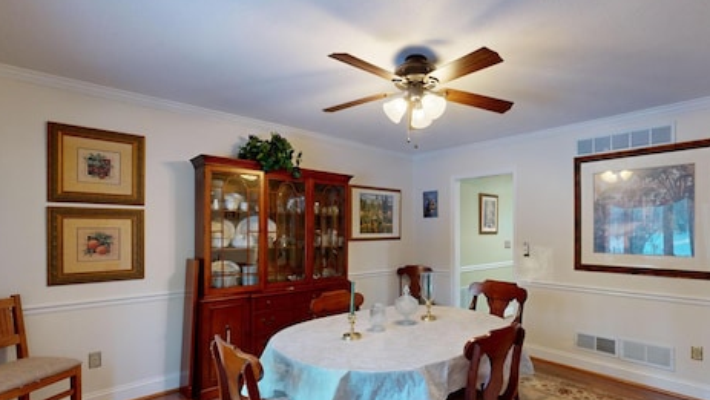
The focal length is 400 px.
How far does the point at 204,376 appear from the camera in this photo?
3.17 meters

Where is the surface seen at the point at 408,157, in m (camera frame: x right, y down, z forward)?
(0.73, -0.55, 5.23)

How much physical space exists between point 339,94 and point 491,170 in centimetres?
213

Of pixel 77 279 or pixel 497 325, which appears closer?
pixel 497 325

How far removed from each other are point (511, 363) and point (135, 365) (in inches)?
112

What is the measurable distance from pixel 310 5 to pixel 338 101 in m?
1.34

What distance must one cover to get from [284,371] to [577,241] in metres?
2.99

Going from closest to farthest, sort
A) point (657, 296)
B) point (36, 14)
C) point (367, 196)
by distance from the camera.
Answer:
point (36, 14)
point (657, 296)
point (367, 196)

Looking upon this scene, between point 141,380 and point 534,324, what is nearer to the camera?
point 141,380

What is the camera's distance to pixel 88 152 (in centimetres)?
315

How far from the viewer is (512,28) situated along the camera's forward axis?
2001mm

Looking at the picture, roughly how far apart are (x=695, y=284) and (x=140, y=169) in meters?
4.45

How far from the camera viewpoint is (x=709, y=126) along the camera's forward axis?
112 inches

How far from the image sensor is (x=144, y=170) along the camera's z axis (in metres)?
3.36

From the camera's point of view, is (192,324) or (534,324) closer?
(192,324)

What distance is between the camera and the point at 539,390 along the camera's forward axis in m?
3.03

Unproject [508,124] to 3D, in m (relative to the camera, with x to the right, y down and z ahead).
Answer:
(1.48, -0.71, 3.73)

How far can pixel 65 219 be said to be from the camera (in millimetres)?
3041

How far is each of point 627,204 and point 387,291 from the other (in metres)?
2.79

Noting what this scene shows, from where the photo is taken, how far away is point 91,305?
3103 mm

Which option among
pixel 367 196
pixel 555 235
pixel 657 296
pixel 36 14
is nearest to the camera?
pixel 36 14

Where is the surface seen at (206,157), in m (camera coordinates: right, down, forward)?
(-1.14, -0.32, 3.33)

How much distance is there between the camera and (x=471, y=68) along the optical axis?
6.32 feet
